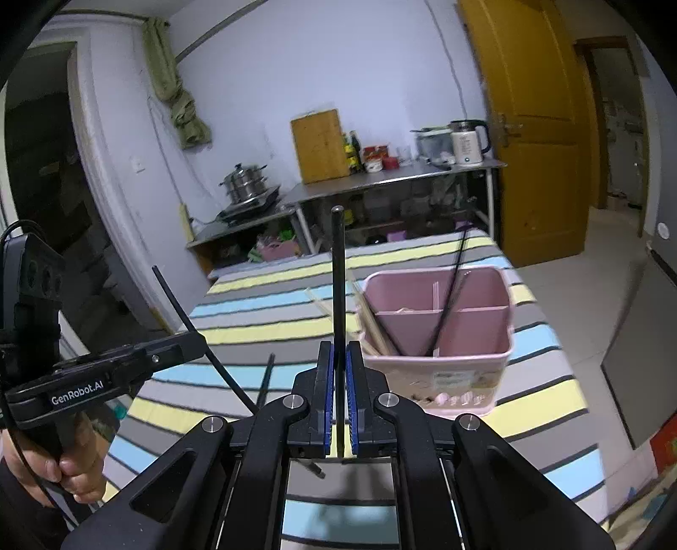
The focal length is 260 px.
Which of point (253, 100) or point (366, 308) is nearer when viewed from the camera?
point (366, 308)

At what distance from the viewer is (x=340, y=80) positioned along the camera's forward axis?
4.063ft

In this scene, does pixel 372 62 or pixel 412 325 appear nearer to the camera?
pixel 412 325

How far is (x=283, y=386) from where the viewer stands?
357 millimetres

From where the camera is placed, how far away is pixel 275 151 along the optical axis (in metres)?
1.525

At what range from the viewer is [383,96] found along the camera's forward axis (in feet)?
4.172

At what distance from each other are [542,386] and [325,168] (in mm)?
1563

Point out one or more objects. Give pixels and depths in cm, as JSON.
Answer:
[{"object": "stacked steamer pot", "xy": [244, 183], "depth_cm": 134.2}, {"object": "steel counter", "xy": [394, 180], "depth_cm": 114.9}]

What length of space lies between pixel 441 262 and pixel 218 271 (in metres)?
1.432

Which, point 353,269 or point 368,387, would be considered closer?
point 368,387

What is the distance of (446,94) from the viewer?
47.31 inches

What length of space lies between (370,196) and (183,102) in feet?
4.737

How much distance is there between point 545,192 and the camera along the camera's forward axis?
3.693 feet

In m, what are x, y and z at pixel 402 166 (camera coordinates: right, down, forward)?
(0.381, -0.681, 1.374)

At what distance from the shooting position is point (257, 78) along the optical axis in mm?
1240

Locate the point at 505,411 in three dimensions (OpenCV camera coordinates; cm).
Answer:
(19.3, 14.5, 22.5)

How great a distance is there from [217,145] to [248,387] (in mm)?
1746

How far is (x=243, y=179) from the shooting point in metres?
1.333
